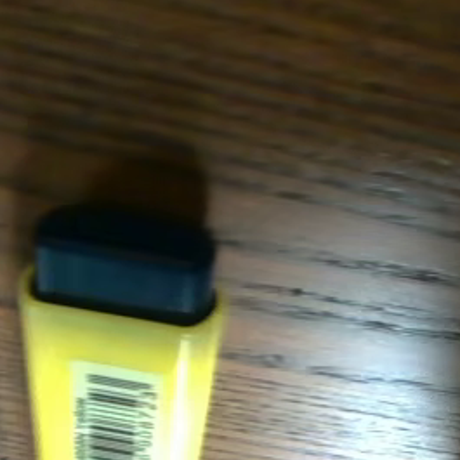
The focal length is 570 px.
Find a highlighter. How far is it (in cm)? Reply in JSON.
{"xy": [120, 304], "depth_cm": 7.0}
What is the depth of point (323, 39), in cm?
6.1
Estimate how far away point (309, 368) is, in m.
0.089
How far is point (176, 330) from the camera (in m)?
0.070
